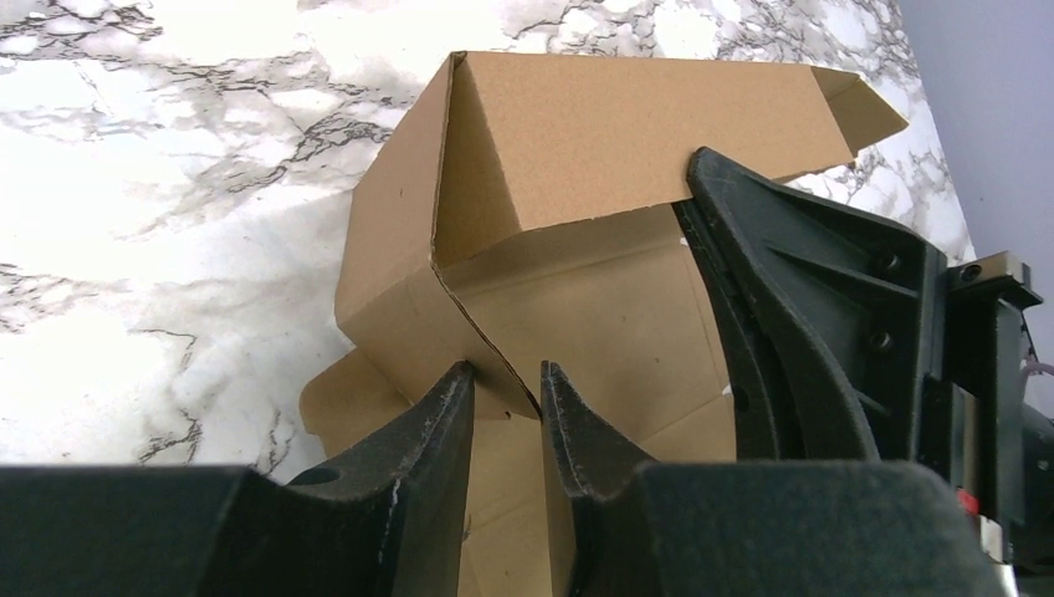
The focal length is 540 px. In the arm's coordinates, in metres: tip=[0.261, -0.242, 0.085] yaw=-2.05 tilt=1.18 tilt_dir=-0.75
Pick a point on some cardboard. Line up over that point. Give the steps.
Cardboard: at (517, 258)
Spot straight below the gripper: (505, 372)
Gap right in the image ≈ 0.045 m
Gap up in the image ≈ 0.059 m
Image right, in the arm's axes = (cos(yaw), sin(yaw)) = (cos(-2.05), sin(-2.05)) = (-0.461, -0.887)
Image up, in the arm's axes = (-sin(yaw), cos(yaw)) = (0.887, -0.461)
Move = gap right × image right + gap up × image up = 0.045 × (-0.461, -0.887) + 0.059 × (0.887, -0.461) = (0.032, -0.067) m
Target = tip + move = (0.261, -0.242) + (0.032, -0.067) = (0.293, -0.309) m
Length of the move = √(0.032² + (-0.067)²) = 0.074 m
Already lined up (within 0.02 m)? 0.074 ≥ 0.02, so no
